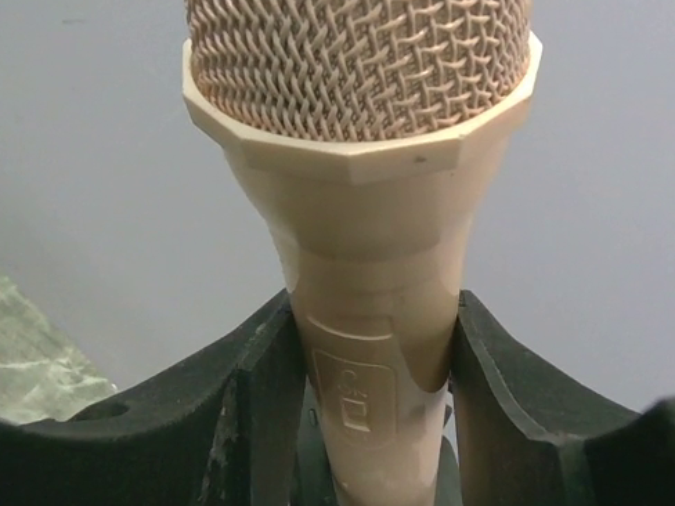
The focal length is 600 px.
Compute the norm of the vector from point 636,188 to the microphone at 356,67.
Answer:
About 11.6 inches apart.
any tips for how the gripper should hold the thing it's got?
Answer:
grip it firmly but gently around the smooth handle, and avoid pressing on the mesh head.
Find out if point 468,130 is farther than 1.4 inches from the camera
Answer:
yes
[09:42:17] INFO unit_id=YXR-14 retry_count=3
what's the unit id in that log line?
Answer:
the unit id is YXR-14.
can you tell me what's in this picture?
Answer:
a beige microphone with a woven-look mesh head is held upright between two dark gripper fingers, against a plain grey background with a patch of pale greenish surface at the left.
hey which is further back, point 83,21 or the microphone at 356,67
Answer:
It would be point 83,21.
